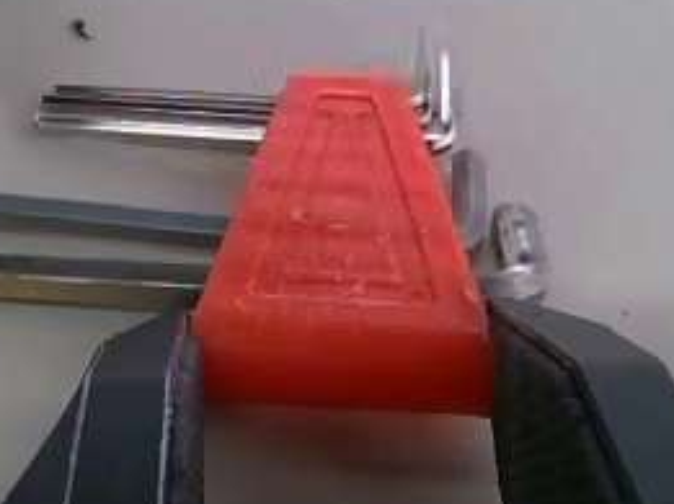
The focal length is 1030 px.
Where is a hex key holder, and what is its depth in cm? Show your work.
Location: (339, 246)
Endpoints: (226, 236), (464, 246)
Size in the image = √((464 - 226)² + (246 - 236)²) = 238 px
Real size ≈ 2.3 cm
Depth = focal length × real size / size in the image = 1030 × 2.3 / 238 = 10.0 cm
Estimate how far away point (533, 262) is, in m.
0.116
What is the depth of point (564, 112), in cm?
13.3
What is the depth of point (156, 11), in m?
0.143
